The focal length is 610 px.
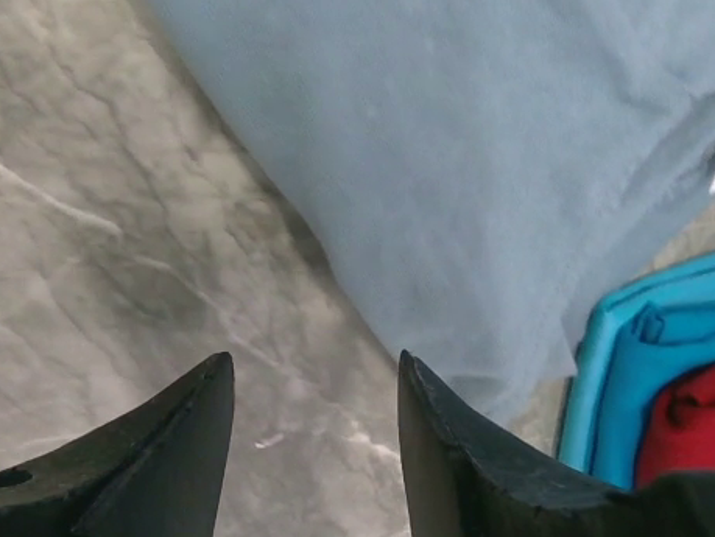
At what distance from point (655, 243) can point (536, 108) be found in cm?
8.2

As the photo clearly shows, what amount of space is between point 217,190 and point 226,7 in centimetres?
3.9

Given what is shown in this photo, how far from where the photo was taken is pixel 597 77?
171 millimetres

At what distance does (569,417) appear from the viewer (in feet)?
0.778

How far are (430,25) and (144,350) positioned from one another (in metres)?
0.104

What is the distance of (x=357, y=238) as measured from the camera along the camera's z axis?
6.34 inches

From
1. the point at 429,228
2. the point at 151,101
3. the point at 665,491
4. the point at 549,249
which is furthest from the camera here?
the point at 549,249

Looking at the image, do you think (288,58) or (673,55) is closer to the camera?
(288,58)

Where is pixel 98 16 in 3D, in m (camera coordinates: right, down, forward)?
(-0.048, -0.047, 0.114)

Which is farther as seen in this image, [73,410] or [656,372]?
[656,372]

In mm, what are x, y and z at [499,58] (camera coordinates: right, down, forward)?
(35, -52, 155)

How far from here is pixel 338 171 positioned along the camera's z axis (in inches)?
5.92

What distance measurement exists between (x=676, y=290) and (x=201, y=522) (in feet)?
0.597

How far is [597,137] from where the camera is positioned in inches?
7.15

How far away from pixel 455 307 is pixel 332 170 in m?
0.060

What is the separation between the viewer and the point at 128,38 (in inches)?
4.62

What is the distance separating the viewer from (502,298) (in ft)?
0.629

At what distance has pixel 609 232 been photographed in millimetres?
203

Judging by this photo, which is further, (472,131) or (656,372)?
(656,372)

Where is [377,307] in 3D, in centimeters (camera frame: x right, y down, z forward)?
(0.5, 1.1, 17.1)

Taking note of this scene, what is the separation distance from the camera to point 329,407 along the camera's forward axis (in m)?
0.187

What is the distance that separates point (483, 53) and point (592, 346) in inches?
4.49

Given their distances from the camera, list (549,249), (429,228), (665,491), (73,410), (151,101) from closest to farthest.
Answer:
(665,491) < (151,101) < (73,410) < (429,228) < (549,249)
